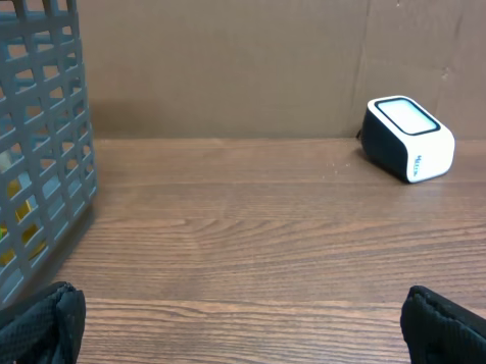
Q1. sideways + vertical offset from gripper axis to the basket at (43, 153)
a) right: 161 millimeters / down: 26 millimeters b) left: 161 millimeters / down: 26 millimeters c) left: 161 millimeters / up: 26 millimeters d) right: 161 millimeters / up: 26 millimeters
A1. b

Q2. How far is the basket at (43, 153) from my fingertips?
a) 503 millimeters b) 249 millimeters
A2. b

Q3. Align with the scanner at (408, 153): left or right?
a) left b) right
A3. b

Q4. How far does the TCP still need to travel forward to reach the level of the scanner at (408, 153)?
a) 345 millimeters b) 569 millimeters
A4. a

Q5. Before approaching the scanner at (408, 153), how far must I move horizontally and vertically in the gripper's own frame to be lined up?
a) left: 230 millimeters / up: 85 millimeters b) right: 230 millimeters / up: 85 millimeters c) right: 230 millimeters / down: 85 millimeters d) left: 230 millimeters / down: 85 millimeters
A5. c

